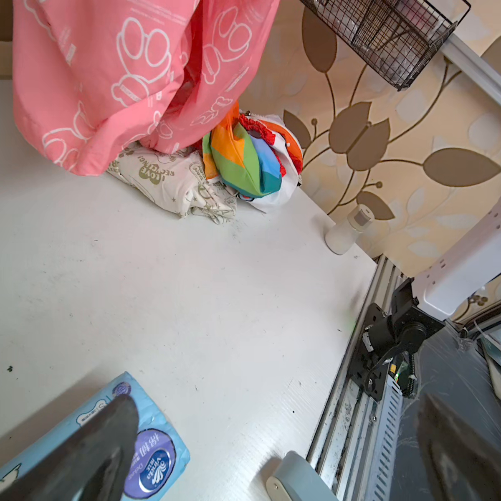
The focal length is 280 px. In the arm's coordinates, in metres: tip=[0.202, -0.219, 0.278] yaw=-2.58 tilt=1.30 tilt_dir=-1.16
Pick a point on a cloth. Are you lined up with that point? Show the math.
Cloth: pixel (132, 70)
Spot straight below the gripper: below the picture
Offset right in the picture ~ -0.124 m
Offset up in the picture ~ 0.238 m
Picture right, in the arm's axes = (cos(yaw), sin(yaw)) = (cos(-2.58), sin(-2.58)) = (-0.846, -0.533)
Picture up, in the arm's axes = (-sin(yaw), cos(yaw)) = (0.533, -0.846)
Move = offset right * picture right + offset up * picture up = -0.124 * (-0.846, -0.533) + 0.238 * (0.533, -0.846) = (0.232, -0.135) m
Goal = tip + move = (0.202, -0.219) + (0.232, -0.135) = (0.434, -0.354) m
Distance to move = sqrt(0.232**2 + (-0.135)**2) = 0.268 m
Lined up (within 0.02 m)? 0.268 >= 0.02, so no
